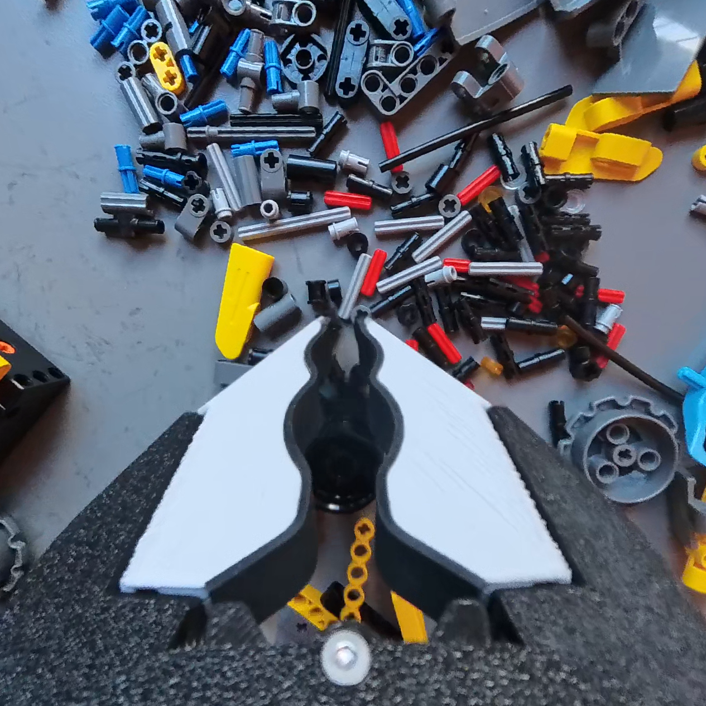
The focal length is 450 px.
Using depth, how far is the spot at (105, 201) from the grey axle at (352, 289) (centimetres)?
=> About 9.0 cm, straight-line.
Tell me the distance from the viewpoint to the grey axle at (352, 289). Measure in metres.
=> I'd estimate 0.156 m.
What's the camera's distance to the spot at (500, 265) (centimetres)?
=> It's 15.0 cm away.
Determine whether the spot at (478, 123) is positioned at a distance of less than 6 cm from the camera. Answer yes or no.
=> No.
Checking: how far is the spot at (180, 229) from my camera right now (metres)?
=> Depth: 0.157 m.
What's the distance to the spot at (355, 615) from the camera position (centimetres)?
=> I'd estimate 16.5 cm.
